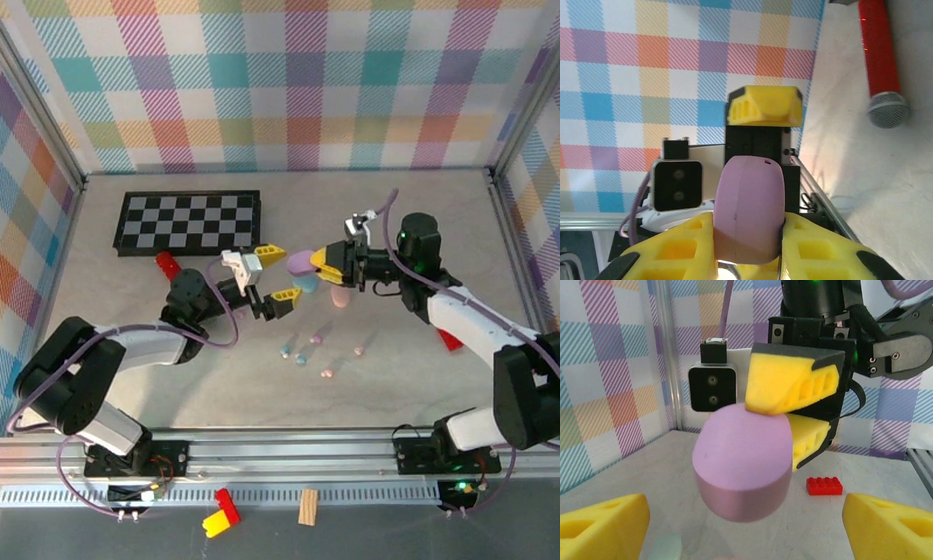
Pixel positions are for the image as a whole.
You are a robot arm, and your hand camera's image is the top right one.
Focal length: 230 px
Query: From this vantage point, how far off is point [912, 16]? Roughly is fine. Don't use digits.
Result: Thirty-two centimetres
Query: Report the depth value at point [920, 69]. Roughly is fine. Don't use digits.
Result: Thirty centimetres
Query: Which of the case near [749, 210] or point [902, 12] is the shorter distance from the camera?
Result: The case near [749, 210]
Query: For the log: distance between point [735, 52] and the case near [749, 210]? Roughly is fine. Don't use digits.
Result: Sixty-seven centimetres
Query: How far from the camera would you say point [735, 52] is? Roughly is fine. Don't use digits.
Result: Sixty-nine centimetres
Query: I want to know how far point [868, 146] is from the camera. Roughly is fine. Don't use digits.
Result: Forty centimetres
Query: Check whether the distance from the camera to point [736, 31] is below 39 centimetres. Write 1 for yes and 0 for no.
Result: 0
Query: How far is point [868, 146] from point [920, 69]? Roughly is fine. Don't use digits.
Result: Fifteen centimetres
